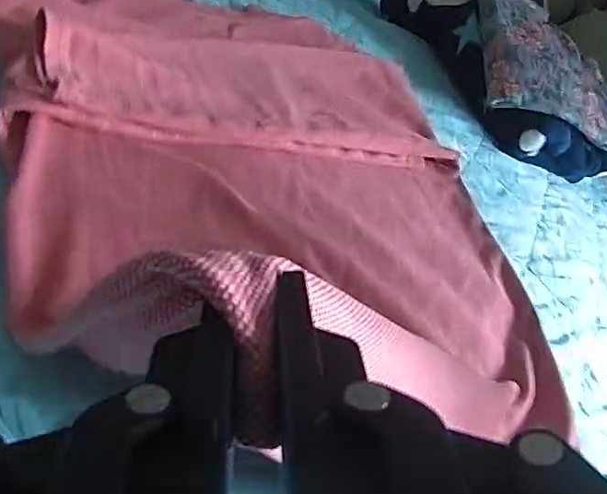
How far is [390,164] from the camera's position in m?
0.456

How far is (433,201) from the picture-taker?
17.84 inches

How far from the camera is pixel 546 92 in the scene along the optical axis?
0.556 m

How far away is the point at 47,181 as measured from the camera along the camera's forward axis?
291 mm

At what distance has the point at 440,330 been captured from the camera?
362 mm

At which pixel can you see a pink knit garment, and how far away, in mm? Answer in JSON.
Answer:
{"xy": [242, 173], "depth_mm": 368}

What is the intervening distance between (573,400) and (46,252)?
0.377m

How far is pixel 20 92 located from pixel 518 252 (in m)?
0.408

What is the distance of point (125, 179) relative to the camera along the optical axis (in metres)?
0.320

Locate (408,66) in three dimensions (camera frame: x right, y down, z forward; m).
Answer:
(0.121, -0.199, 0.612)

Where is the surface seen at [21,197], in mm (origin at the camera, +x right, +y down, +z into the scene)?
(-148, -22, 275)

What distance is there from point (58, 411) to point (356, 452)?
20.5cm

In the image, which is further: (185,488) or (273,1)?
(273,1)

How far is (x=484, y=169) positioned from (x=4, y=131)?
1.424 ft

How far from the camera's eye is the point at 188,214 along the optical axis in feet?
1.064

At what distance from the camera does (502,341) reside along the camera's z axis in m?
0.384

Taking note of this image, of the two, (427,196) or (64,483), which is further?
(427,196)

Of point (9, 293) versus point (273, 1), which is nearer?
point (9, 293)
